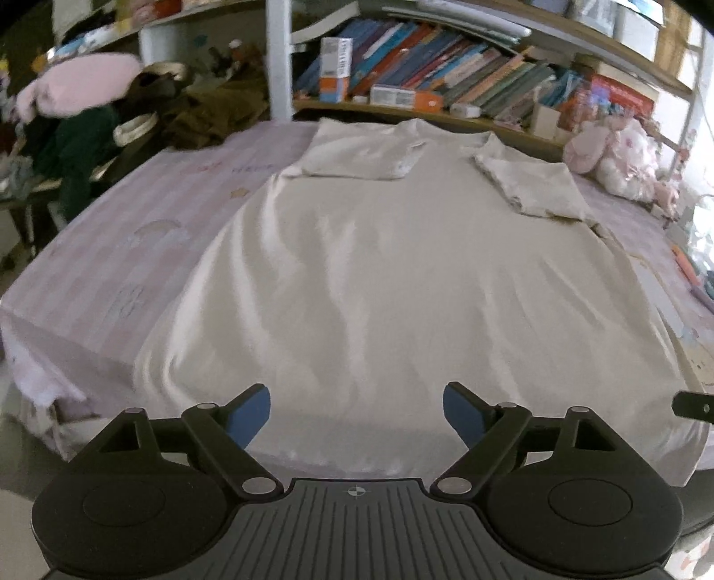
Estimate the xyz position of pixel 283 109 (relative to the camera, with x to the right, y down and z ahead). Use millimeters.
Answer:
(-155, -408, 594)

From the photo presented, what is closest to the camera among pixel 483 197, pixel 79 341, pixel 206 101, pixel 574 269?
pixel 79 341

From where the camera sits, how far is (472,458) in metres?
0.069

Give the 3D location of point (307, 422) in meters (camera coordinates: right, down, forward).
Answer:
(-0.029, 0.067, 0.180)

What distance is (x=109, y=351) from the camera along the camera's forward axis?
203 mm

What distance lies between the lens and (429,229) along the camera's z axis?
32.5cm

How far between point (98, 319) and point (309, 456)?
218mm

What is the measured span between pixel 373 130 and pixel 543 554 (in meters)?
0.604

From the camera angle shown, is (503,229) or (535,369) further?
(503,229)

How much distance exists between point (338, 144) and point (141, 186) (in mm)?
311

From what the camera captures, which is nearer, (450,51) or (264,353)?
(264,353)

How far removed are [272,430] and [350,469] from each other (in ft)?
0.162

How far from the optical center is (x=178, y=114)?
1.464ft

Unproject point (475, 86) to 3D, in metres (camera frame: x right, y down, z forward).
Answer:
(0.252, -0.472, 0.569)

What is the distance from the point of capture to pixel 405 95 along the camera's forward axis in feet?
1.858

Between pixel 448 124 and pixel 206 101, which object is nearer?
pixel 206 101

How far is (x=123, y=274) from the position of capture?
26.3 centimetres

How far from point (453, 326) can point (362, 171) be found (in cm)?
26.5

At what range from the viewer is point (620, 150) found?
443 millimetres

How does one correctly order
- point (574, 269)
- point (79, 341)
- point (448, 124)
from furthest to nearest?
1. point (448, 124)
2. point (574, 269)
3. point (79, 341)

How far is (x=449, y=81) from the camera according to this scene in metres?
0.575

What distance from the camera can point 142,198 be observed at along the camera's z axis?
36.9 cm

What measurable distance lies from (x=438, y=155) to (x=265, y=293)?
1.276 ft
